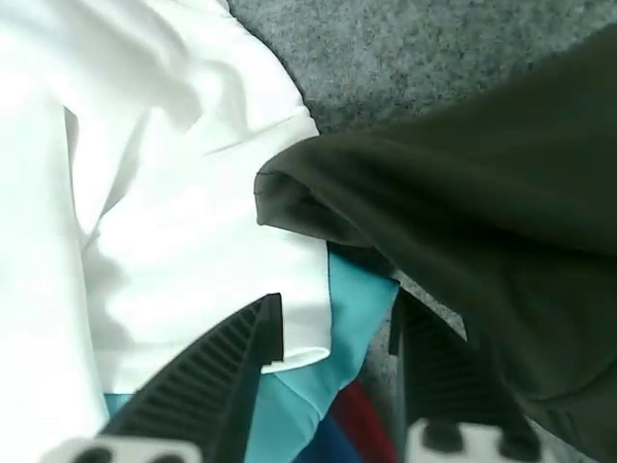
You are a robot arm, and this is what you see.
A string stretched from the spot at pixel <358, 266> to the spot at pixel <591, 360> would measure 3.5in.
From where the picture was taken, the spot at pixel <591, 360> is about 6.2in away.
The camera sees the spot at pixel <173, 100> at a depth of 6.5in.
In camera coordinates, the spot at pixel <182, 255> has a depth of 6.5in.
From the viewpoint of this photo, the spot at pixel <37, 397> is 6.1in away.
